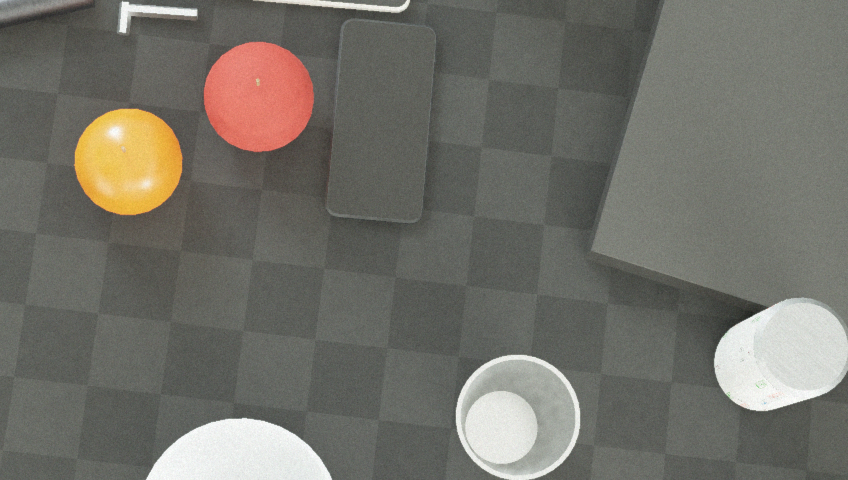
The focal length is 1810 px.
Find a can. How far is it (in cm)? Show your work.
Pixel: (783, 355)
Edge pixels: (761, 312), (805, 399)
Size in the image = √((805 − 761)² + (399 − 312)²) = 97 px
Real size ≈ 6.4 cm
Distance from the camera = focal length × real size ÷ size in the image = 1810 × 6.4 ÷ 97 = 119.4 cm
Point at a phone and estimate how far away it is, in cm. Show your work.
Pixel: (381, 121)
Edge pixels: (373, 220), (391, 22)
Size in the image = √((391 − 373)² + (220 − 22)²) = 199 px
Real size ≈ 14.8 cm
Distance from the camera = focal length × real size ÷ size in the image = 1810 × 14.8 ÷ 199 = 134.6 cm
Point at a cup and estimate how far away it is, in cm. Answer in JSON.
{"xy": [518, 417], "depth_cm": 128.4}
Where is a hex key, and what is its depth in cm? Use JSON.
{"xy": [151, 12], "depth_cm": 131.1}
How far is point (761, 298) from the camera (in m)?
1.279
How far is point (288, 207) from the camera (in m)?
1.302
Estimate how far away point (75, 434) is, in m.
1.264
